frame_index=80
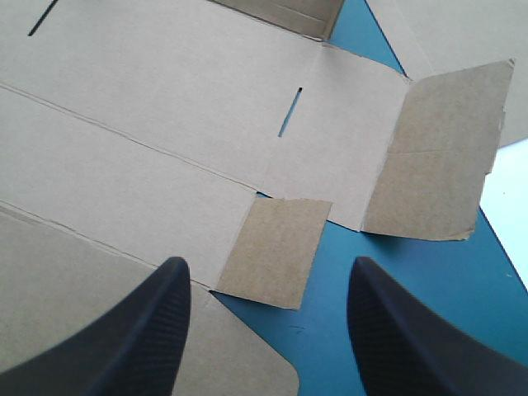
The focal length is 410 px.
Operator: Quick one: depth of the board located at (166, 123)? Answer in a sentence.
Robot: I'd estimate 40.0 cm.
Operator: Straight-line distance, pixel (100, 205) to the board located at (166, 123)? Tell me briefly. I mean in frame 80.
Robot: approx 9.9 cm
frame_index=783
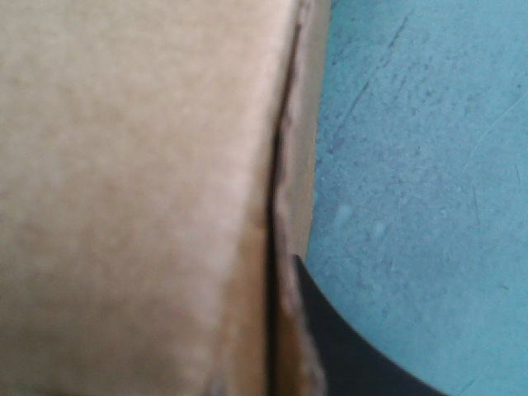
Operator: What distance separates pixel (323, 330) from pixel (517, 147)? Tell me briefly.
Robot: Around 20.6 cm, point to point.
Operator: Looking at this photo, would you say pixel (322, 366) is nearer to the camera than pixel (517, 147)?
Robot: Yes.
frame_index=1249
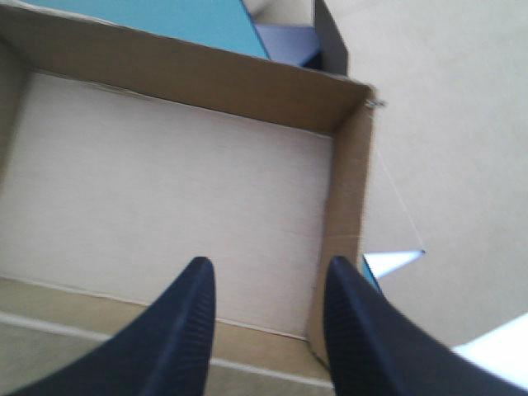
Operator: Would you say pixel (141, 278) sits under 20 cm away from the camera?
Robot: No.
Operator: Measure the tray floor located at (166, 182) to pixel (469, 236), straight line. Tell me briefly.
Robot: approx 33.1 cm
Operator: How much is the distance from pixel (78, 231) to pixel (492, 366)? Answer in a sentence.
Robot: It comes to 42.7 cm.
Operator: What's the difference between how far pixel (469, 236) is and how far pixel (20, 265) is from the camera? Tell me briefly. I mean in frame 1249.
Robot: Looks like 11.1 cm.
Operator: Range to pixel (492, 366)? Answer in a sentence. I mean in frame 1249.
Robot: I'd say 42.3 cm.
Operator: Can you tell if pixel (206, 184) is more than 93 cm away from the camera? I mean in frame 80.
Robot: No.
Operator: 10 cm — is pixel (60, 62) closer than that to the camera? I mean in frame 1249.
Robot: No.
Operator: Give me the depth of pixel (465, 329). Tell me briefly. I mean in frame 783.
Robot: Approximately 20.8 cm.
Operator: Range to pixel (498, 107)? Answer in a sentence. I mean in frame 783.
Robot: That's 24.0 cm.
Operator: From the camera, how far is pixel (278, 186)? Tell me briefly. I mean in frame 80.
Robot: About 38.9 cm.
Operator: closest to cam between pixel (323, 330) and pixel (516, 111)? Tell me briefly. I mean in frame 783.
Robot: Closer: pixel (323, 330)
